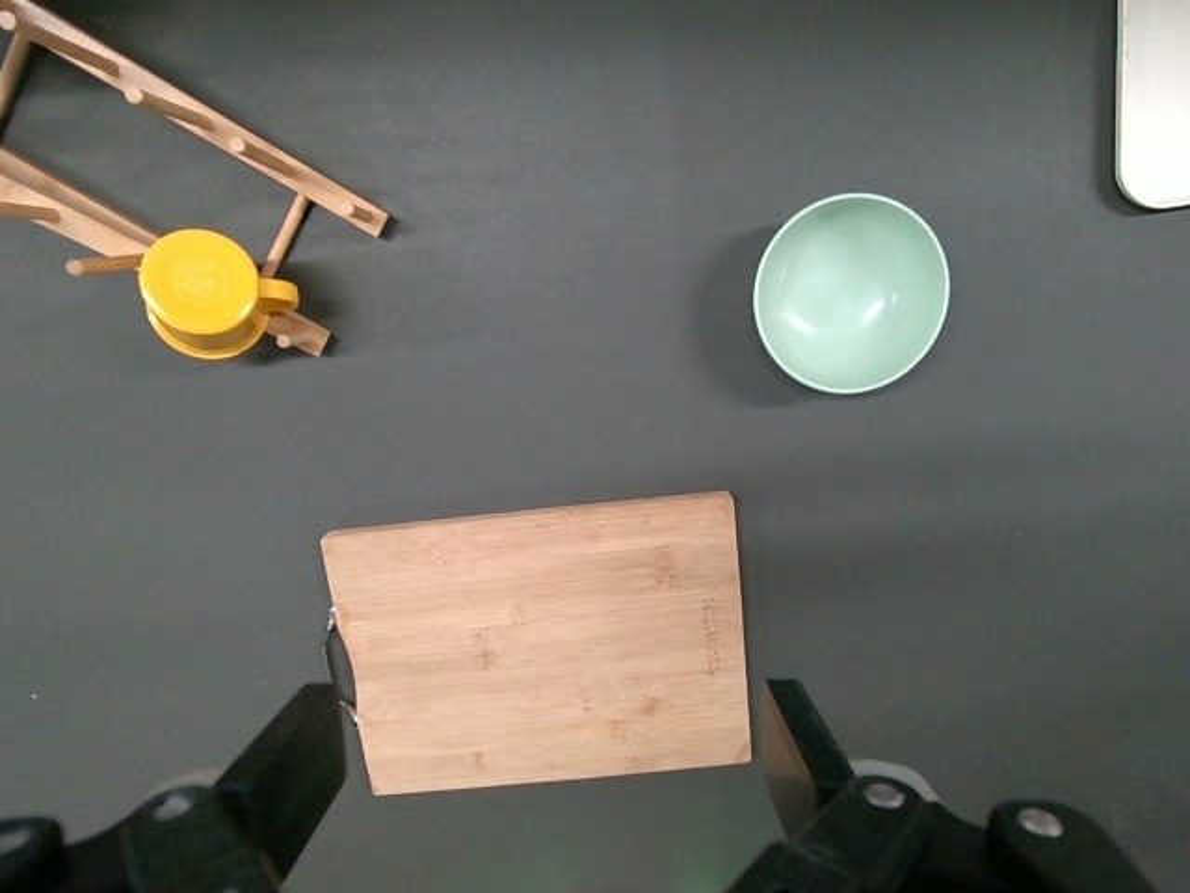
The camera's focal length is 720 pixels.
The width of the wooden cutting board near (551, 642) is three hundred twenty-three millimetres.
